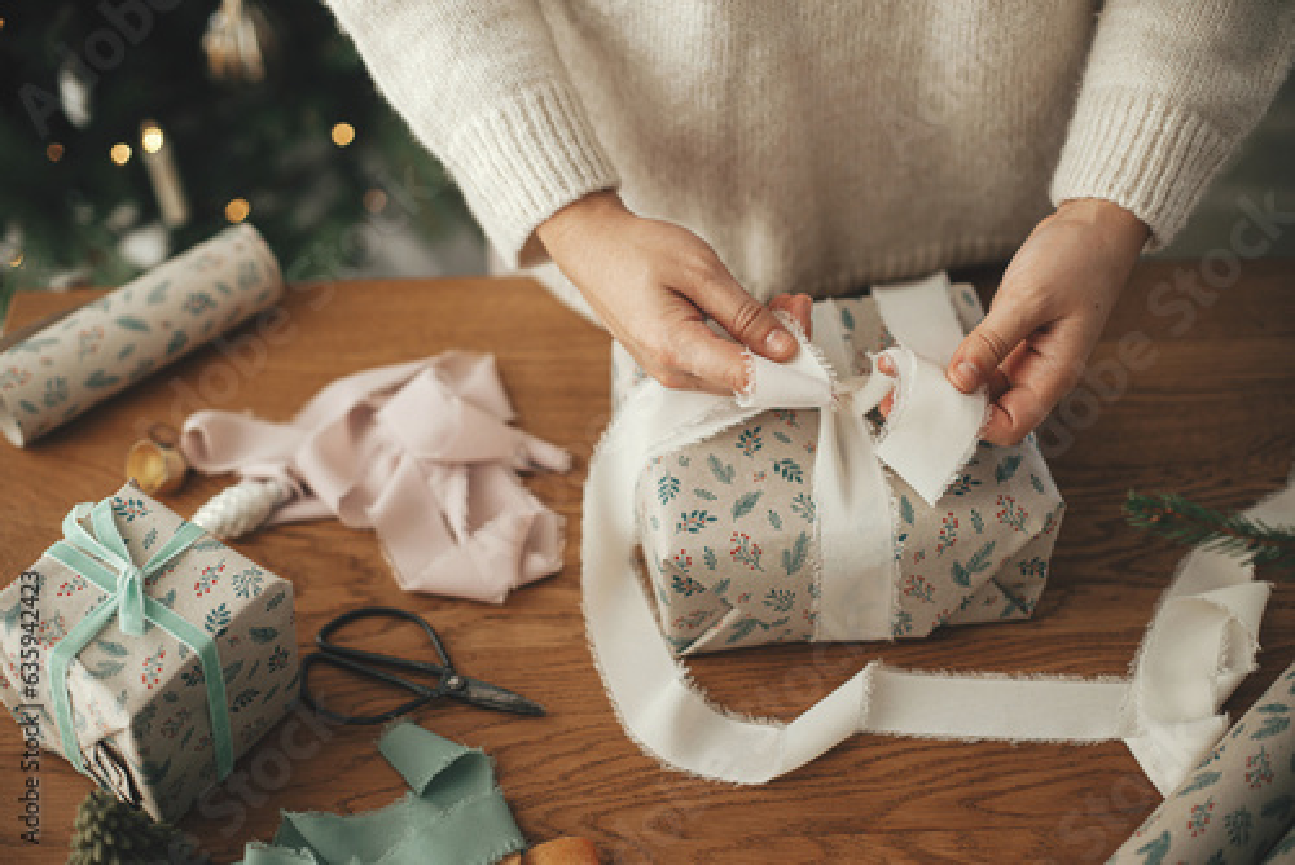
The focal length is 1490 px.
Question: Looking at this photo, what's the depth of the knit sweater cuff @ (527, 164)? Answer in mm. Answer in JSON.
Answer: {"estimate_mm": 805}

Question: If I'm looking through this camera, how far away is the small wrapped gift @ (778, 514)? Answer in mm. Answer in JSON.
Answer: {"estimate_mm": 762}

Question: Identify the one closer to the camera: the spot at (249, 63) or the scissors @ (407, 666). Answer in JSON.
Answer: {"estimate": "scissors @ (407, 666)"}

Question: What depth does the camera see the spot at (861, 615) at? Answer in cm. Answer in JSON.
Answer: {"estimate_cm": 78.8}

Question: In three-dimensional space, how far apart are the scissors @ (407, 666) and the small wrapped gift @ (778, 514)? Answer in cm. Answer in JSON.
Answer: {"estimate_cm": 21.2}

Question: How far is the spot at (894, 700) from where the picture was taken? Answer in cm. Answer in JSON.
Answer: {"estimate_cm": 77.4}

